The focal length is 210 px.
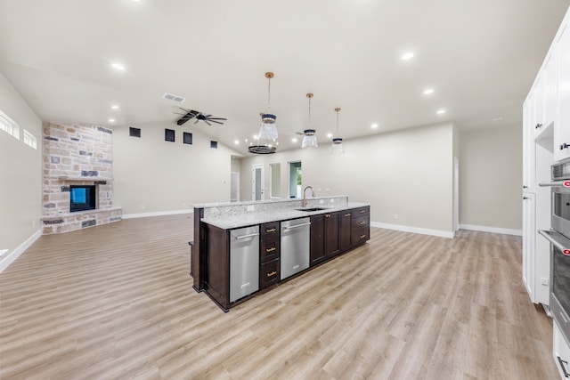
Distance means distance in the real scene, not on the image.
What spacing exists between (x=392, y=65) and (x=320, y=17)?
1.38 meters

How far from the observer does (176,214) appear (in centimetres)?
909

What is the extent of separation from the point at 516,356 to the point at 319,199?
3160mm

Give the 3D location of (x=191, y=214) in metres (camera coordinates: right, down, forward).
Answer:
(-3.88, 1.04, 8.91)

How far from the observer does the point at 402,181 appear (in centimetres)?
623

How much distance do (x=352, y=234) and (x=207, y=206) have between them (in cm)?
289

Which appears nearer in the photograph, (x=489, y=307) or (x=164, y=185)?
(x=489, y=307)

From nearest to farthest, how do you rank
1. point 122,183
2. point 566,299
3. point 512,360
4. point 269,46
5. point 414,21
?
point 566,299 < point 512,360 < point 414,21 < point 269,46 < point 122,183

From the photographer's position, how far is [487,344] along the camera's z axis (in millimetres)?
1824

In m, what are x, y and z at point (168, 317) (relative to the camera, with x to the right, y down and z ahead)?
(-1.18, 1.29, 2.17)

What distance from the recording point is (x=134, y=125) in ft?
25.8

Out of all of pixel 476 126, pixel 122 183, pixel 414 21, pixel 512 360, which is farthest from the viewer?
pixel 122 183

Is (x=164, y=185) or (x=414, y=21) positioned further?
(x=164, y=185)

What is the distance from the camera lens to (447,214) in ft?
17.8

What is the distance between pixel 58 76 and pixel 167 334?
4.73m

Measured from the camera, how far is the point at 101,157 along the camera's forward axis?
280 inches

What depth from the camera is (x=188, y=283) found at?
2891 mm

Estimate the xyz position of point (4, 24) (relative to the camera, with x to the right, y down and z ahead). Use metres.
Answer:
(-2.92, -1.72, 2.22)

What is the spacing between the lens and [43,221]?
5.44 metres

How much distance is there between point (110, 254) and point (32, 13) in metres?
3.62

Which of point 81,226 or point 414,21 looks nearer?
point 414,21

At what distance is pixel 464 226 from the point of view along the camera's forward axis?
6.50 metres

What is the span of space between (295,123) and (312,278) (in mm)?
4241
